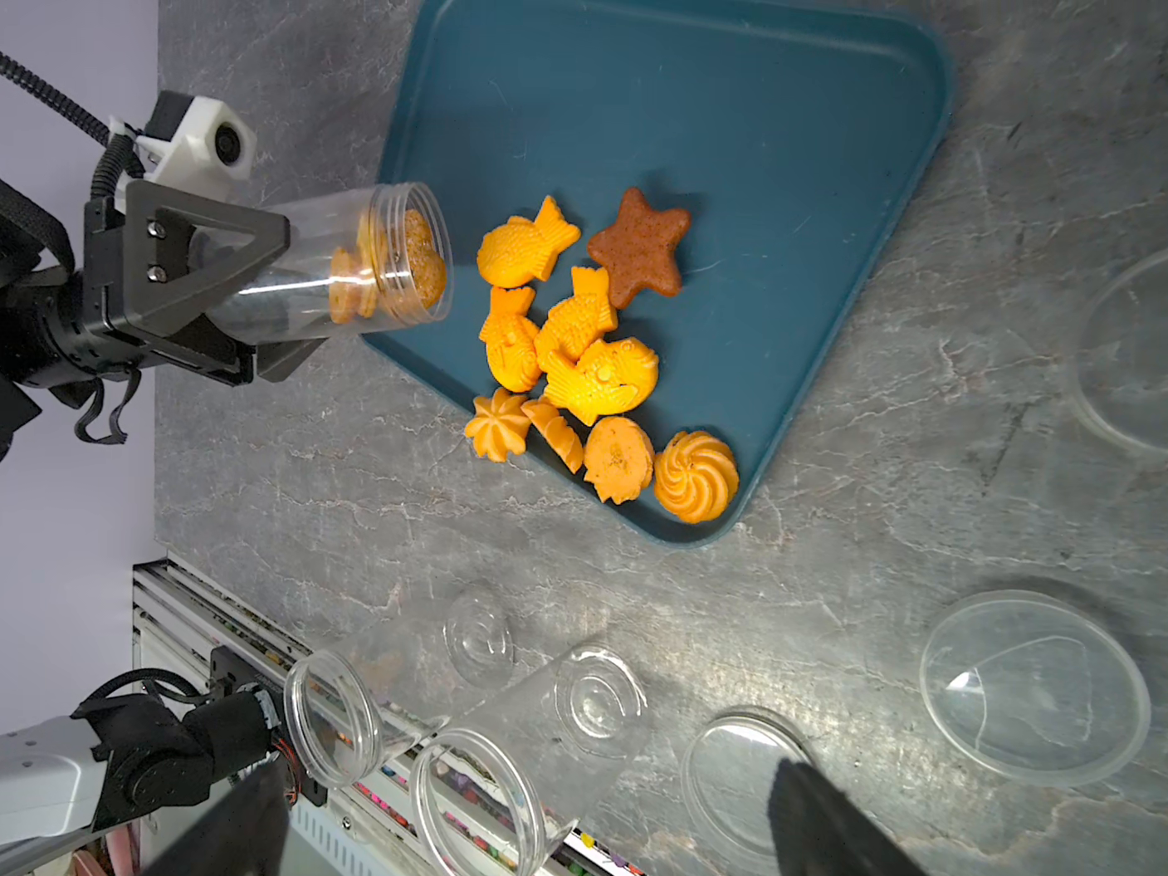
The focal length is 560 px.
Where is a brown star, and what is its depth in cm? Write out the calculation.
Pixel: (638, 245)
Edge pixels: (589, 243), (675, 256)
Size in the image = sqrt((675 - 589)**2 + (256 - 243)**2) = 87 px
True size ~ 4.4 cm
Depth = focal length * true size / size in the image = 560 * 4.4 / 87 = 28.3 cm
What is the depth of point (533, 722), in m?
0.34
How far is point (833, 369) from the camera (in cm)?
24.3
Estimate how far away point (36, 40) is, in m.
0.52
